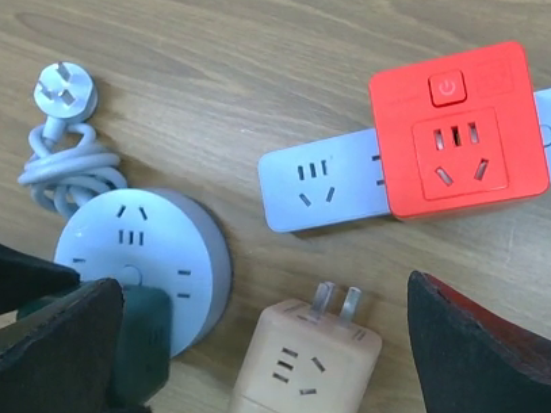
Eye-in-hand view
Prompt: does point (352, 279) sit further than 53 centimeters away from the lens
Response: nope

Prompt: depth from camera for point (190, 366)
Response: ~32.1 centimeters

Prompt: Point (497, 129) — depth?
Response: ~19.9 centimeters

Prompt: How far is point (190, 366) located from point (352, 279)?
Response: ~11.2 centimeters

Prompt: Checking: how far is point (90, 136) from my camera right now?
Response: ~33.9 centimeters

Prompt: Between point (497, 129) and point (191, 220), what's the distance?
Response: ~16.4 centimeters

